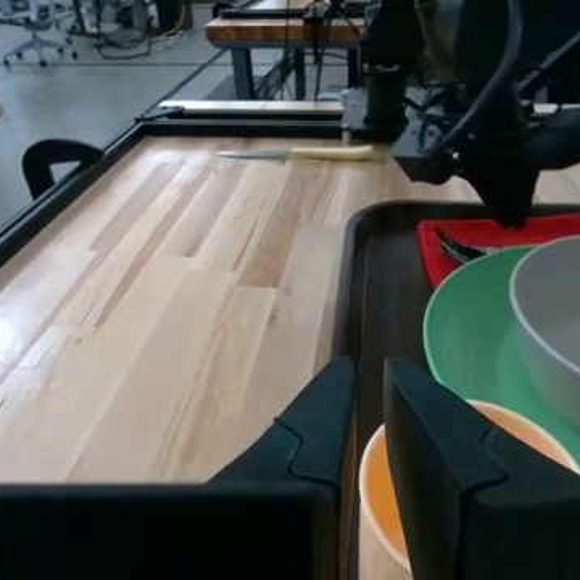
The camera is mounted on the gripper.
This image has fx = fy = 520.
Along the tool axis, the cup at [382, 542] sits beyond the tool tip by 0.049 m.
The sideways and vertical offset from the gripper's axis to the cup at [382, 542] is 0.010 m right and 0.092 m down.
